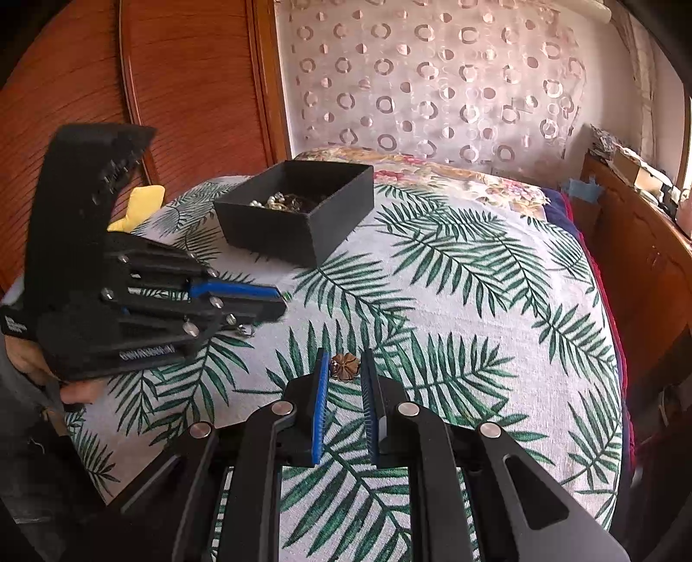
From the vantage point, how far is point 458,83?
131.0 cm

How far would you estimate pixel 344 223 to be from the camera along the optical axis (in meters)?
0.251

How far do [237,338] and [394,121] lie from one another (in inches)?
82.48

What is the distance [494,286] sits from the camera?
0.204 meters

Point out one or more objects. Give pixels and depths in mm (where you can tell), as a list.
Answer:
- yellow cloth (143, 203): 534 mm
- box (299, 208)
- wooden wardrobe door (173, 87)
- bedspread (454, 281): 212 mm
- floral blanket (433, 173): 1125 mm

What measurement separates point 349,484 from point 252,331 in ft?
0.420

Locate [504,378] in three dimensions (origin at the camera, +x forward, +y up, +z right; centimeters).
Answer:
(14.5, -5.7, 10.5)

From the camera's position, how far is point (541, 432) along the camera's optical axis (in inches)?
4.45

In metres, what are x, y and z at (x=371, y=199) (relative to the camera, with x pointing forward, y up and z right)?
(0.291, 0.105, 0.030)

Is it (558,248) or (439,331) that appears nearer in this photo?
(439,331)

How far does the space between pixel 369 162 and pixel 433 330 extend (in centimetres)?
129.3

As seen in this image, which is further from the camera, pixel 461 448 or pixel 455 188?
pixel 455 188

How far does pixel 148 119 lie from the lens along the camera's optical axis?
1.979 ft

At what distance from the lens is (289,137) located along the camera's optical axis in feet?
7.014

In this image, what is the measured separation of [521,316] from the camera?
0.179 meters

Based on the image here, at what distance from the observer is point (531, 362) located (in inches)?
5.88

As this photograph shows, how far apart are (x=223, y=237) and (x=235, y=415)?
224mm

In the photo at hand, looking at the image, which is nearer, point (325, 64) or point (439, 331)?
point (439, 331)
